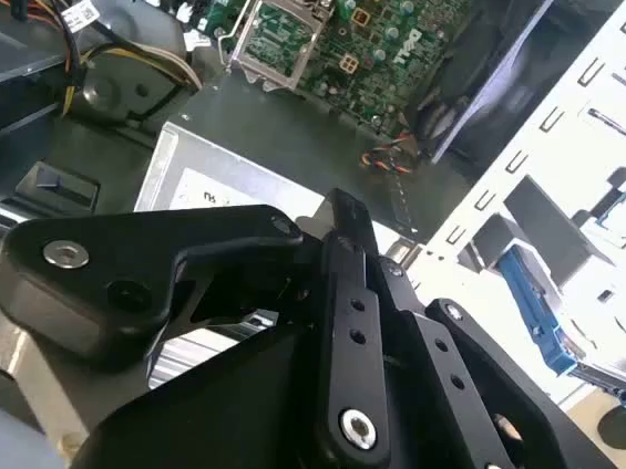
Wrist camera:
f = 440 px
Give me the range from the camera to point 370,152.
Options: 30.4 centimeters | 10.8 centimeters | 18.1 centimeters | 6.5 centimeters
30.4 centimeters

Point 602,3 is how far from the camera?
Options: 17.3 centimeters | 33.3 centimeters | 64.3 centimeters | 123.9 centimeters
17.3 centimeters

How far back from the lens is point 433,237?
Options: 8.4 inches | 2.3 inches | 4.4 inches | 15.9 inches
8.4 inches

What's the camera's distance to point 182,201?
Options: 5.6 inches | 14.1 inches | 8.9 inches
8.9 inches

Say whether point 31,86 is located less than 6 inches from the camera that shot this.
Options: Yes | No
No

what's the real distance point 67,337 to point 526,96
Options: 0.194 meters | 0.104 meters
0.194 meters

